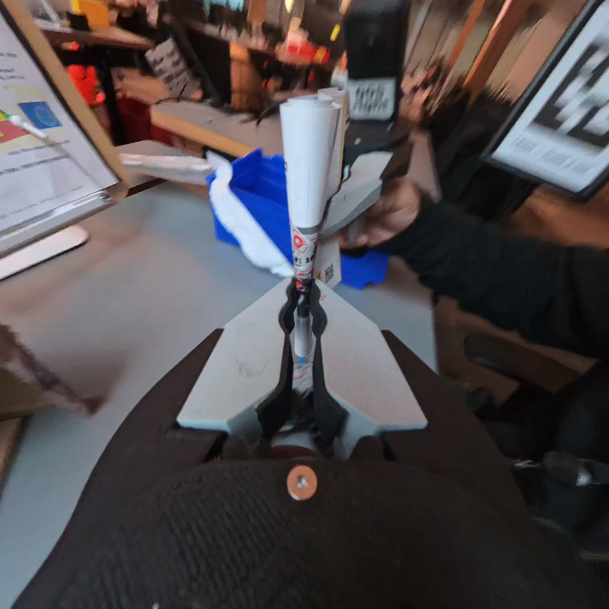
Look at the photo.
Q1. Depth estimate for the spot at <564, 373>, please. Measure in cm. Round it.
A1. 46cm.

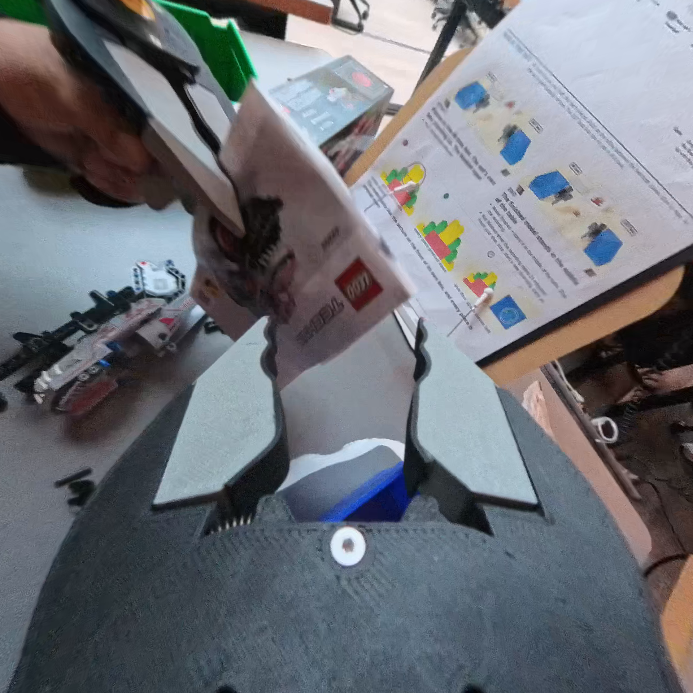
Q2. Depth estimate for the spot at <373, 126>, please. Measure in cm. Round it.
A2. 47cm.

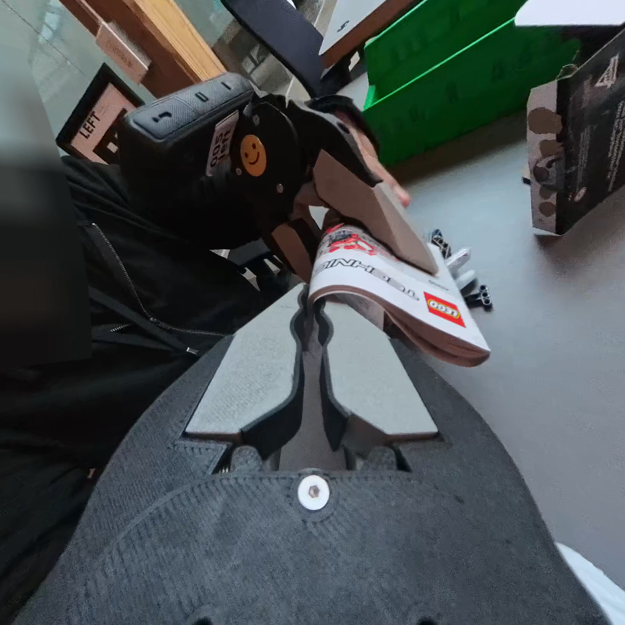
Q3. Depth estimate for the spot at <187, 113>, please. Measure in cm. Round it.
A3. 14cm.

